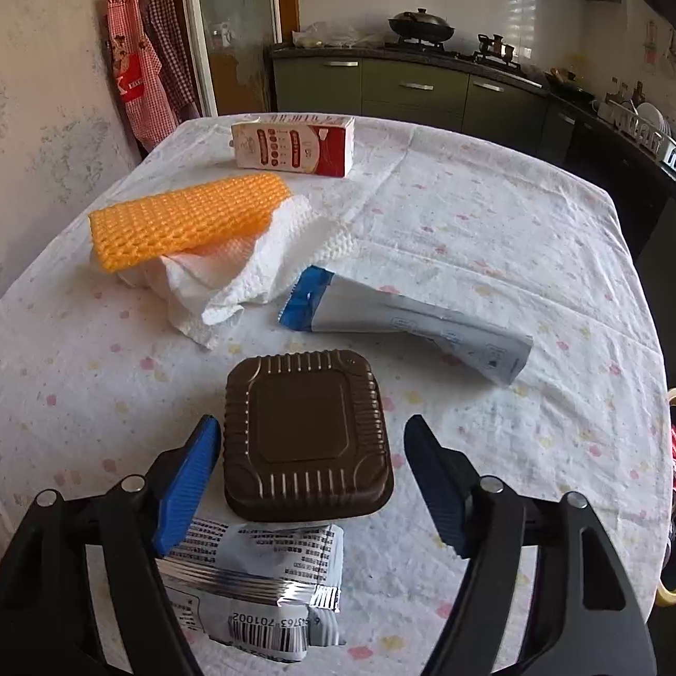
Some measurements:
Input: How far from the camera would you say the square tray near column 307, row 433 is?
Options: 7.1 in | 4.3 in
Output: 4.3 in
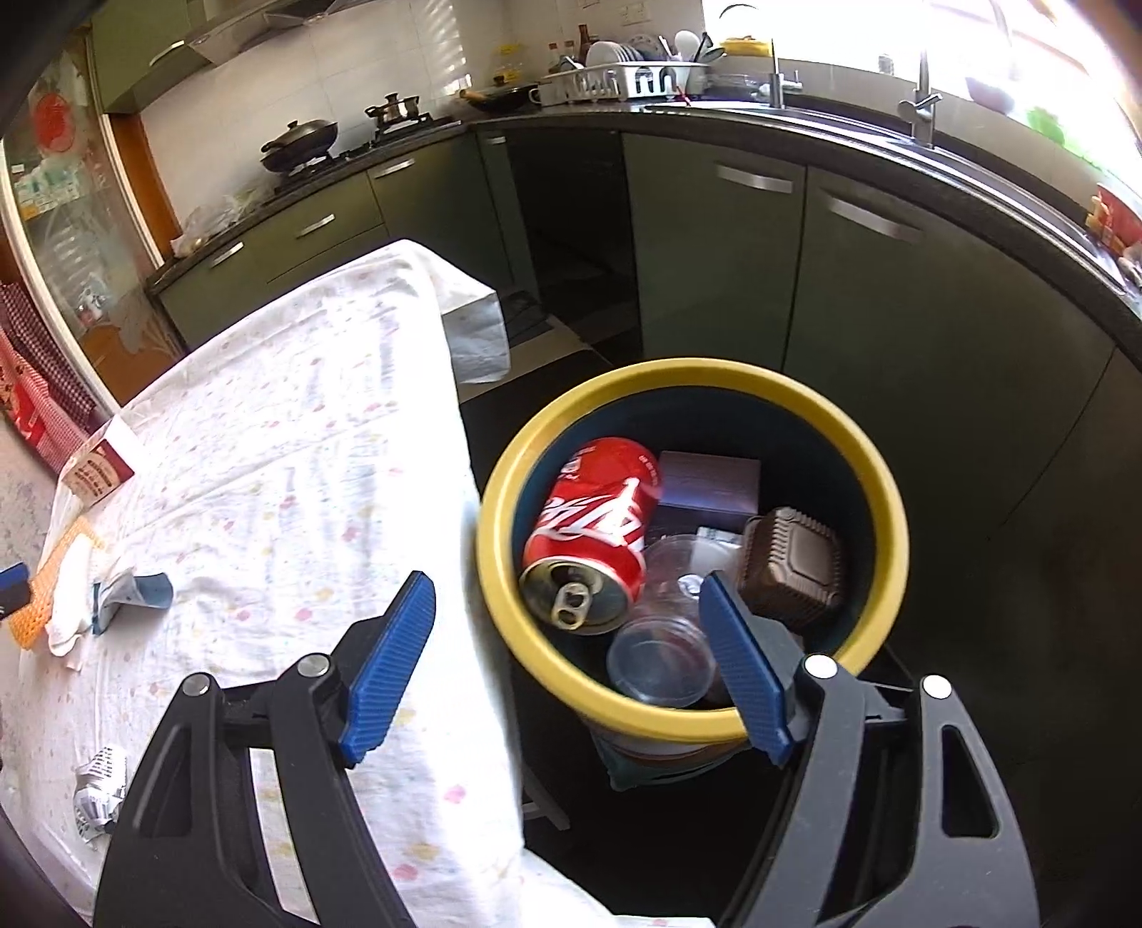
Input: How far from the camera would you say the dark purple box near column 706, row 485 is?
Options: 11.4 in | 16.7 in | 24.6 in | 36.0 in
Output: 11.4 in
